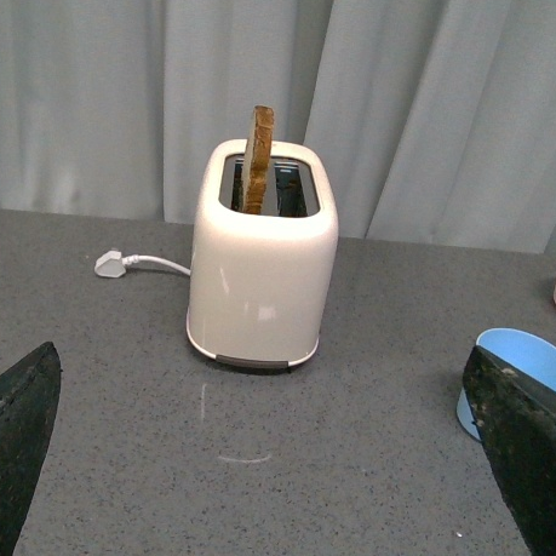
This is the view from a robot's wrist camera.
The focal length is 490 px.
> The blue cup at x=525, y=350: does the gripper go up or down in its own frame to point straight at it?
It's down in the gripper's frame.
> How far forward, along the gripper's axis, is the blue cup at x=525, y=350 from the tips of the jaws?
Still 10.2 inches.
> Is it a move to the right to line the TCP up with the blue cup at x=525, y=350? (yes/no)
Yes.
